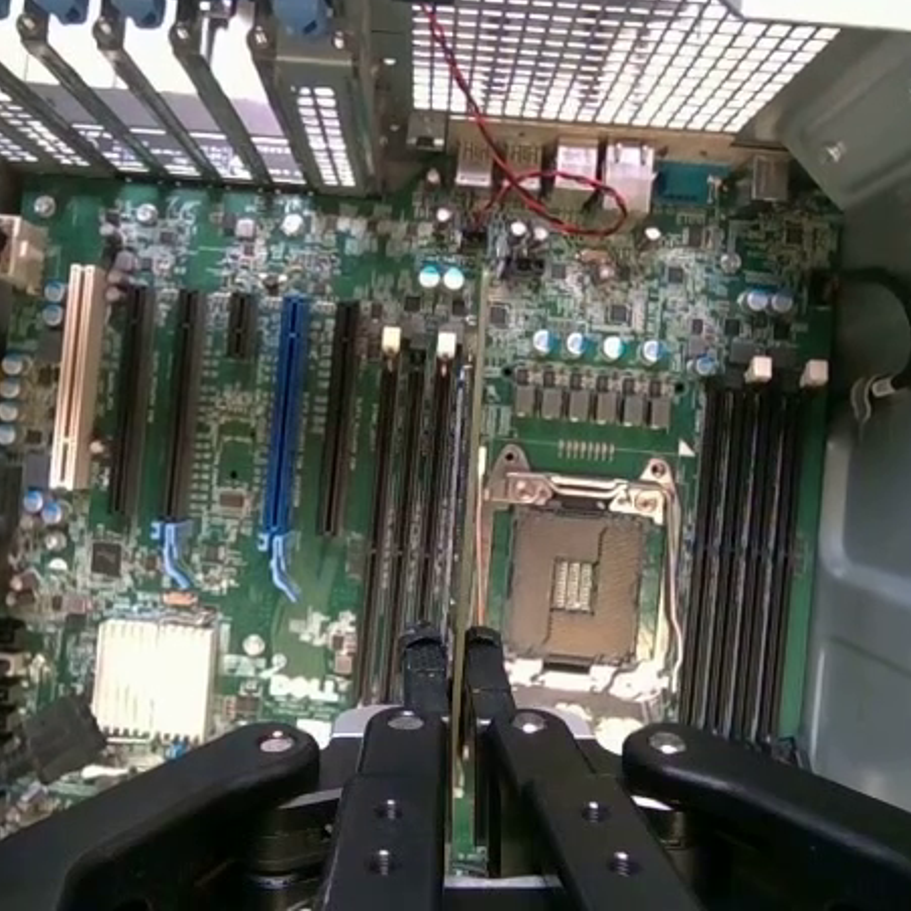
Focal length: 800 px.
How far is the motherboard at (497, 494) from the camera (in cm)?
30.6
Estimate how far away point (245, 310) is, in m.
0.302
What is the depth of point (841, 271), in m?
0.296
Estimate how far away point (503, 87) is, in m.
0.247
